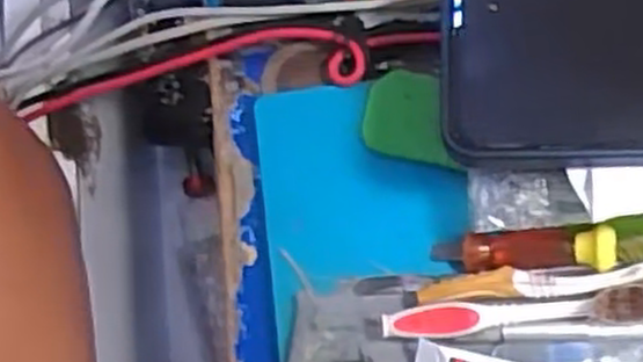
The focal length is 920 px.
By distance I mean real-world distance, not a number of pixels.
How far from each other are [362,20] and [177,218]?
225 mm

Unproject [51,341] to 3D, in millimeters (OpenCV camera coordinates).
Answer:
(-93, 56, 333)

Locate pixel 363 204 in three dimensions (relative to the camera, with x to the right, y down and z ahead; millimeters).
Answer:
(16, 9, 351)

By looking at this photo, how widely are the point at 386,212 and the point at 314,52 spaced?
75mm

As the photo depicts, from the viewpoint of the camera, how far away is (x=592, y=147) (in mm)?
282

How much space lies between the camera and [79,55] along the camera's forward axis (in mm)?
402

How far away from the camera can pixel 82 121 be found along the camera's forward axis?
0.463m

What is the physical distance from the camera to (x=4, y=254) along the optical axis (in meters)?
0.326

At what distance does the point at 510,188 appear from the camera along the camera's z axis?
1.031 ft

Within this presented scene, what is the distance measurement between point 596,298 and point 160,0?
0.685 feet

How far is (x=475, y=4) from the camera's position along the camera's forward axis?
0.994 feet

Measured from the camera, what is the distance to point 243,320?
0.351 meters

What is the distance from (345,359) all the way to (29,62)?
0.635 ft

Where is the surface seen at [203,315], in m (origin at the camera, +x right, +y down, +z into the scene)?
(-0.066, 0.076, 0.531)

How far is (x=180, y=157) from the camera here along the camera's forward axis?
0.556 meters

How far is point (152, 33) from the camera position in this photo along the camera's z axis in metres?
0.385

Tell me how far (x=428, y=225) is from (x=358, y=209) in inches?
1.07
